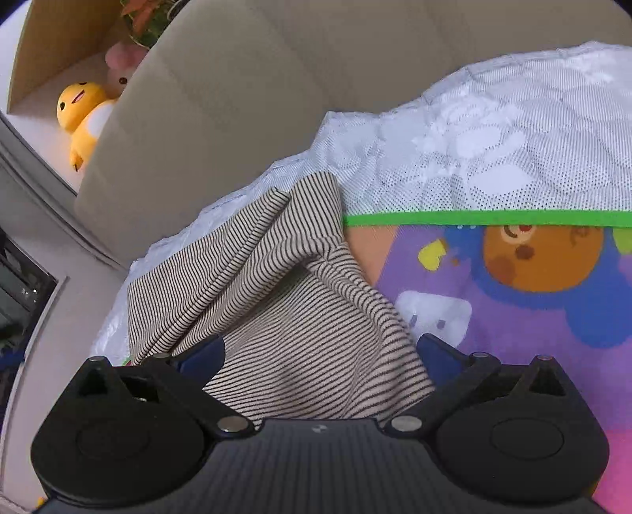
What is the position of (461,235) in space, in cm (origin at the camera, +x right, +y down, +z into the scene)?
(8.8, -2.0, 16.5)

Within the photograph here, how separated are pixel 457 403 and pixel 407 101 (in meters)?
0.387

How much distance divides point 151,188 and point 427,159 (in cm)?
58.9

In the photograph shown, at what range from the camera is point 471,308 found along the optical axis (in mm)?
137

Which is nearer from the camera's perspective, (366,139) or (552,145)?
(552,145)

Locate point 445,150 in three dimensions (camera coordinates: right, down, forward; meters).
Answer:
(0.113, -0.104, 0.228)

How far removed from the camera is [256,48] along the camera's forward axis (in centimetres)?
32.2

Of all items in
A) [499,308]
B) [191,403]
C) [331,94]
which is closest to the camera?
[191,403]

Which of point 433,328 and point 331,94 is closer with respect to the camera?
point 433,328

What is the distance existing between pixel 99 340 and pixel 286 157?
67.7cm

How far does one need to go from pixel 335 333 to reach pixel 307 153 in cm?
32.2

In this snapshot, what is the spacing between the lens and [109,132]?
479mm

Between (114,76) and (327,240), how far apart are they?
117.9cm

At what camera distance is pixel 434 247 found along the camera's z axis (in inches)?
6.78

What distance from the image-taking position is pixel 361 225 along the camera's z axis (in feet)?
0.746

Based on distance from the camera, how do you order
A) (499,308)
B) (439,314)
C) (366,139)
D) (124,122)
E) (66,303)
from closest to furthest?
(499,308), (439,314), (366,139), (124,122), (66,303)

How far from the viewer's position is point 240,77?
361 millimetres

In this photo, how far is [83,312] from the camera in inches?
51.32

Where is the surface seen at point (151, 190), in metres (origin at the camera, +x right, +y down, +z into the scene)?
(-0.376, -0.176, 0.581)

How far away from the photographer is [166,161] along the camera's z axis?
51.0 cm

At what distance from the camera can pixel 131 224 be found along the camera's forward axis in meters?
0.699

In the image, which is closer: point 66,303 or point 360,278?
point 360,278

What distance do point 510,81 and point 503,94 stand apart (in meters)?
0.034
